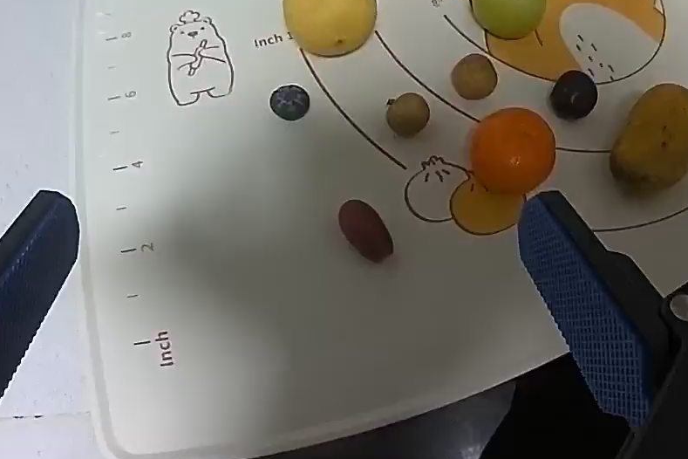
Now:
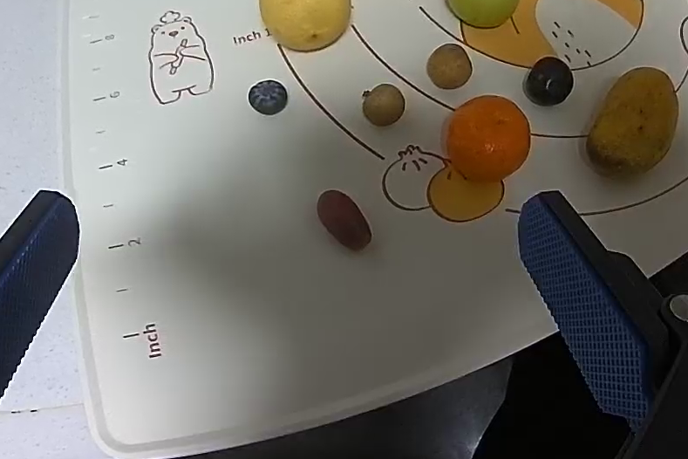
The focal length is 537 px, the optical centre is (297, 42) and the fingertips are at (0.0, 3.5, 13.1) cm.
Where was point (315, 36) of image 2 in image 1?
[339, 41]
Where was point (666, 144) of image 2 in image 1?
out of view
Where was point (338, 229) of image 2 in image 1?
[359, 240]
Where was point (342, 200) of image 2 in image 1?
[364, 210]
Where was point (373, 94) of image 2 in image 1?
[398, 103]
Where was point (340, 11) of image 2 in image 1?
[365, 17]
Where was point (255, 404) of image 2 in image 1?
[264, 418]
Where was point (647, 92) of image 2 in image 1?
[670, 109]
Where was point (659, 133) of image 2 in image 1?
[681, 149]
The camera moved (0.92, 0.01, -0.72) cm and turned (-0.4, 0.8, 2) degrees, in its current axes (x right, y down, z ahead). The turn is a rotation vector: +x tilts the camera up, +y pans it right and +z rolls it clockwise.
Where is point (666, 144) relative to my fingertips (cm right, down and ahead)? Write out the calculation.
In image 1: out of view, so can't triangulate
Depth ≈ 24.5 cm
Right of the camera ≈ 20.7 cm
Down from the camera ≈ 5.7 cm
From the fingertips = (right, down, depth) - fingertips = (20.7, 5.7, 24.5) - (0.0, 3.5, 13.1) = (20.7, 2.2, 11.4) cm
Between the fingers? no
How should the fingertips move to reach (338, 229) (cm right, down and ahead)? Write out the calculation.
In image 1: (359, 240)
Lens distortion: too large to triangulate
Depth ≈ 24.8 cm
Right of the camera ≈ 2.0 cm
Down from the camera ≈ 9.1 cm
From the fingertips = (right, down, depth) - fingertips = (2.0, 9.1, 24.8) - (0.0, 3.5, 13.1) = (2.0, 5.6, 11.7) cm
Between the fingers? no
